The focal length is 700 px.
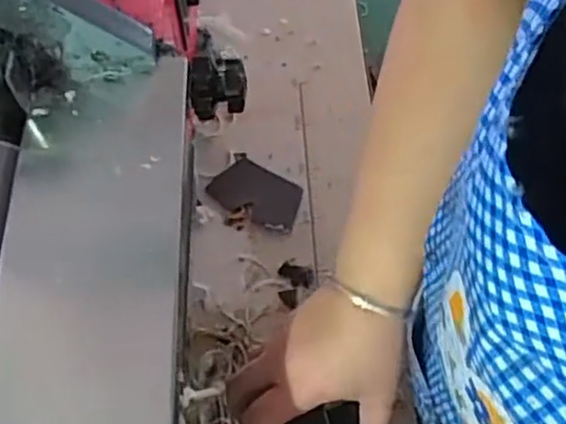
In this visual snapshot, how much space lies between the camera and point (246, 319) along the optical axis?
0.56m

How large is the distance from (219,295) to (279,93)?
213 mm

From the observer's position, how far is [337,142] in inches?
25.38

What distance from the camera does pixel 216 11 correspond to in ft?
2.36

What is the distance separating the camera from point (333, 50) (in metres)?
0.70

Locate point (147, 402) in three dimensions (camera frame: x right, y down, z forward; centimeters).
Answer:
(-11.6, 16.1, 59.1)

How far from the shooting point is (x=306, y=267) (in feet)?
1.91

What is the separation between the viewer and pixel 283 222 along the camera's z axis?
0.60 m

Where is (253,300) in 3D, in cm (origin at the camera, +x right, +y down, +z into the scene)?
(-2.6, 7.1, 57.2)

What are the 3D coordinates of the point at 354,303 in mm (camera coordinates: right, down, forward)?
(41, 54, 415)

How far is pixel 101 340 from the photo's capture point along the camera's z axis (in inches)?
22.89

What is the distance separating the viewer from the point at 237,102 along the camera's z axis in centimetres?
47.8

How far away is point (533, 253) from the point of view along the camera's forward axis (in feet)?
0.56
